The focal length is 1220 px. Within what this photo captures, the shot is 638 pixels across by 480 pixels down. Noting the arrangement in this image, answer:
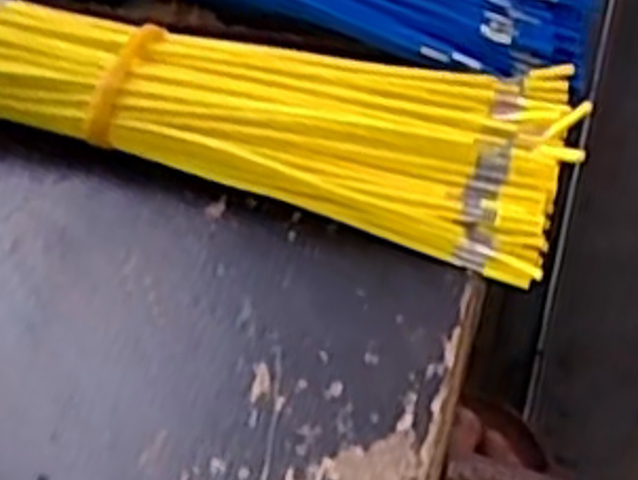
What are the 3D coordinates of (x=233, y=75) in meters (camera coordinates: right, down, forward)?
(-0.029, -0.056, 0.419)

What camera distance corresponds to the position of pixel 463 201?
1.256 ft

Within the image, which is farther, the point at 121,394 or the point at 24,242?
the point at 24,242

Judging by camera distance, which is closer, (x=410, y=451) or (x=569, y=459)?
(x=410, y=451)

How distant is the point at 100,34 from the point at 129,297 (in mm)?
98

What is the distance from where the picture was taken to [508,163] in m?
0.383

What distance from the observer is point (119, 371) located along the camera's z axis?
1.253 feet

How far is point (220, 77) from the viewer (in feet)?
1.372

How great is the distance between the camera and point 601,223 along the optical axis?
1071 millimetres

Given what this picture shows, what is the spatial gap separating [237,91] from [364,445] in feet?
0.435

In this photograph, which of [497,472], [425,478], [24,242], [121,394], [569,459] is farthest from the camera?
[569,459]

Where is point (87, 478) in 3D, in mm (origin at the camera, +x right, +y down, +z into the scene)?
(-67, 70, 358)

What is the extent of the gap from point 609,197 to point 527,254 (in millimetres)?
722

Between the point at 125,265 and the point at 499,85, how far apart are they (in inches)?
5.45

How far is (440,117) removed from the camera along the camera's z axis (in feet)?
1.301

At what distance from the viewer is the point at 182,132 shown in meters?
0.410

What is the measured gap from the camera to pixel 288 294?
38.7 centimetres

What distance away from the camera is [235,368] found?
37.5 cm

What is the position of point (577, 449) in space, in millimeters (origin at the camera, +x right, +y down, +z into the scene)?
(204, 165, 950)

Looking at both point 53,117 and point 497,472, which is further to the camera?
point 497,472

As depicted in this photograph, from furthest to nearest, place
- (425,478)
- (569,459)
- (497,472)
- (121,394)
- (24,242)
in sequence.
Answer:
(569,459) > (497,472) > (24,242) > (121,394) > (425,478)

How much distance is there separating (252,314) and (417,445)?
2.81 inches

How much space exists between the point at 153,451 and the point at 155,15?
0.189m
